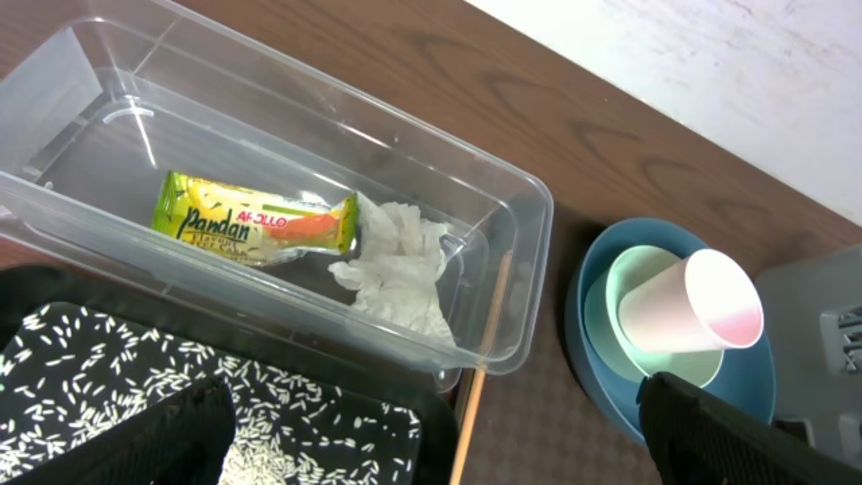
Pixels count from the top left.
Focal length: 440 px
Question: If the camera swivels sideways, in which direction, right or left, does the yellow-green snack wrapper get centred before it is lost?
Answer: left

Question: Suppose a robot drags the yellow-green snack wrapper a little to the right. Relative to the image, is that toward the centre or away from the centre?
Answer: toward the centre

